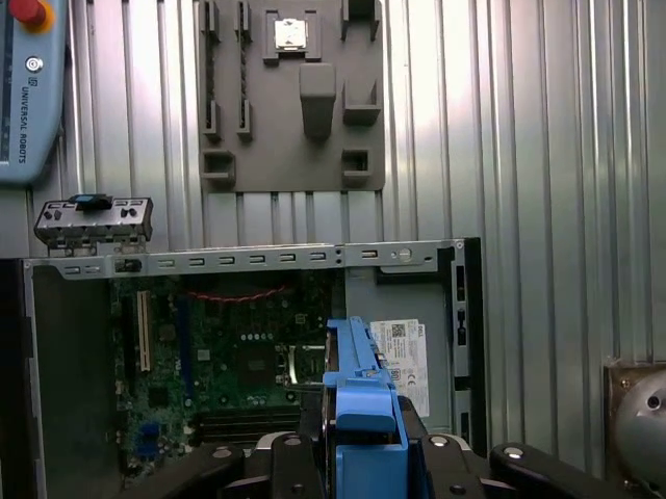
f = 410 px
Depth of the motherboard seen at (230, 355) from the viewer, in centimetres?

Somewhere near 45.5 centimetres.

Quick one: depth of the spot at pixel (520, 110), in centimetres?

Estimated at 48.1 centimetres.

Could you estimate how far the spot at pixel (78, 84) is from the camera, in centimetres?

46.4 centimetres from the camera.

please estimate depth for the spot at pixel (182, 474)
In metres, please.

Roughly 0.094 metres from the viewpoint.

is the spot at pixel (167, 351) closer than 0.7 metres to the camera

Yep

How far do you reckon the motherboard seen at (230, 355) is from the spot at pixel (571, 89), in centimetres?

50.2 centimetres

